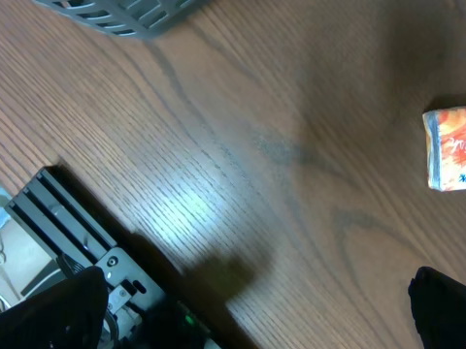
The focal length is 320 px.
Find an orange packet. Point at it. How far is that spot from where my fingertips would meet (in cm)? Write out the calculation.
Where the fingertips would meet: at (252, 286), depth ~ 9.5 cm
Orange packet: at (459, 127), depth ~ 26.9 cm
Forward = object depth - fingertip depth = 26.9 - 9.5 = 17.4 cm
Right of the fingertips ~ 17.6 cm
Down from the fingertips ~ -7.5 cm
Distance = sqrt(forward**2 + right**2 + down**2) = sqrt(17.4**2 + 17.6**2 + (-7.5)**2) = 25.9 cm
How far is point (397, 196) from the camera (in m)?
0.308
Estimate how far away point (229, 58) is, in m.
0.307
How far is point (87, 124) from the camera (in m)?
0.319
